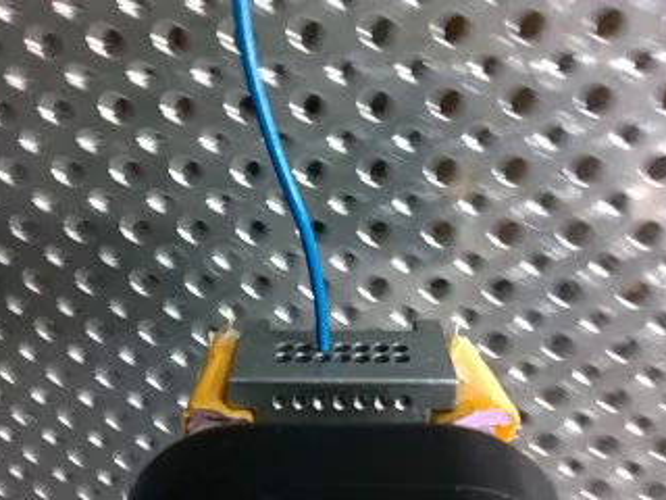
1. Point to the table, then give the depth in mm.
(565, 157), 182mm
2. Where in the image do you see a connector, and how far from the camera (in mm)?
(342, 369), 115mm
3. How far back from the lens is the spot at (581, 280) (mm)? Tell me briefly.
Close to 196mm.
